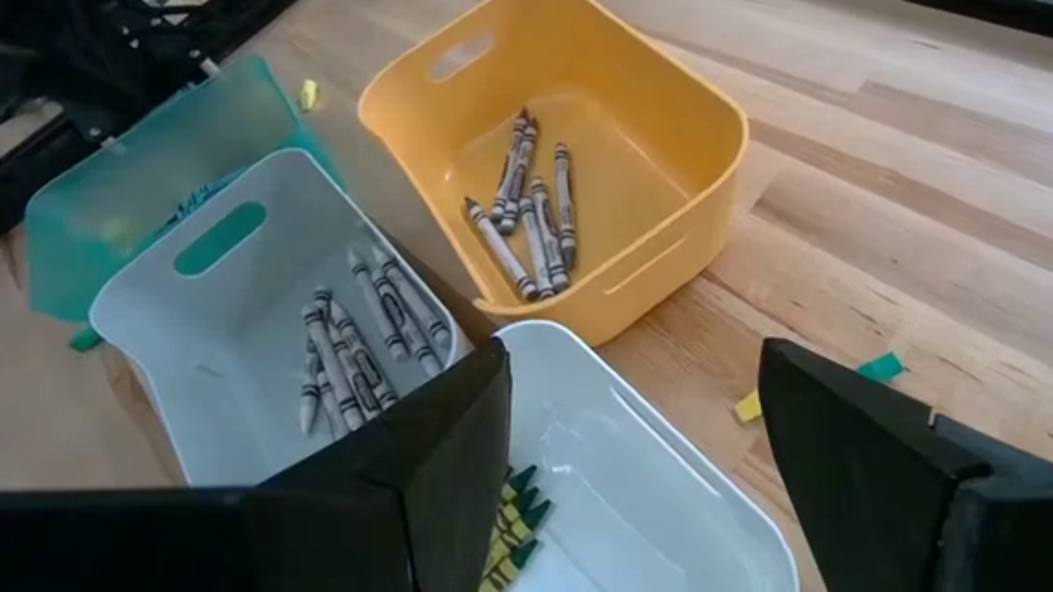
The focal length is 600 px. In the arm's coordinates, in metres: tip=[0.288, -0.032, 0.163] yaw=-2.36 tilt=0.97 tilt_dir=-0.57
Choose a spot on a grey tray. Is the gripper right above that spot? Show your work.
Grey tray: pixel (155, 306)
Spot straight below the gripper: (739, 519)
Offset right in the picture ≈ -0.295 m
Offset up in the picture ≈ 0.112 m
Picture right, in the arm's axes = (cos(yaw), sin(yaw)) = (cos(-2.36), sin(-2.36)) = (-0.710, -0.704)
Picture up, in the arm's axes = (-sin(yaw), cos(yaw)) = (0.704, -0.710)
Move = offset right × picture right + offset up × picture up = -0.295 × (-0.710, -0.704) + 0.112 × (0.704, -0.710) = (0.288, 0.128) m
New position = tip + move = (0.288, -0.032) + (0.288, 0.128) = (0.576, 0.096) m
Distance to move = √(0.288² + 0.128²) = 0.315 m
Lined up (within 0.02 m)? 0.315 ≥ 0.02, so no
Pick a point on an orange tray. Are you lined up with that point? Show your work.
Orange tray: pixel (697, 114)
Spot straight below the gripper: (739, 519)
Offset right in the picture ≈ 0.010 m (as if seen from straight overhead; perspective puts the point's pixel left of the landing spot)
Offset up in the picture ≈ 0.173 m
Picture right, in the arm's axes = (cos(yaw), sin(yaw)) = (cos(-2.36), sin(-2.36)) = (-0.710, -0.704)
Picture up, in the arm's axes = (-sin(yaw), cos(yaw)) = (0.704, -0.710)
Move = offset right × picture right + offset up × picture up = 0.010 × (-0.710, -0.704) + 0.173 × (0.704, -0.710) = (0.115, -0.130) m
New position = tip + move = (0.288, -0.032) + (0.115, -0.130) = (0.403, -0.162) m
Distance to move = √(0.115² + (-0.130)²) = 0.174 m
Lined up (within 0.02 m)? 0.174 ≥ 0.02, so no
